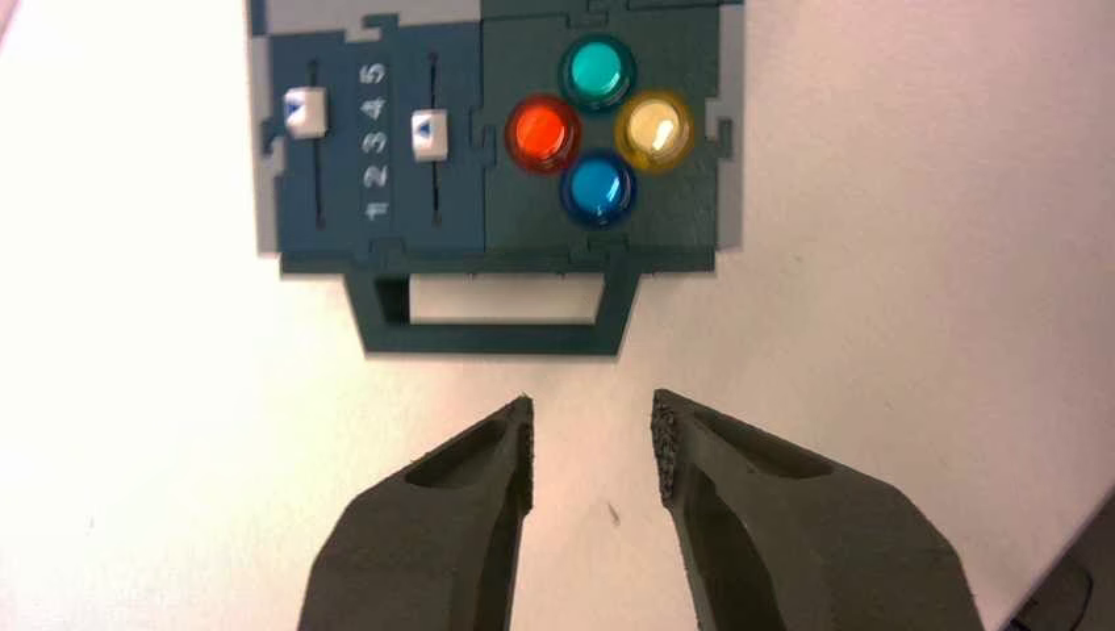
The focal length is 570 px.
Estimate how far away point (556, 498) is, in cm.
34.3
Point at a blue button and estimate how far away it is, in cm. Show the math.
Pixel: (597, 188)
Opposite edges: (573, 219), (624, 163)
Apparent size = √((624 − 573)² + (219 − 163)²) = 76 px
Physical size ≈ 3.1 cm
Depth = focal length × physical size ÷ apparent size = 570 × 3.1 ÷ 76 = 23.2 cm
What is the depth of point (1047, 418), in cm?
30.4
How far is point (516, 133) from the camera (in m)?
0.235
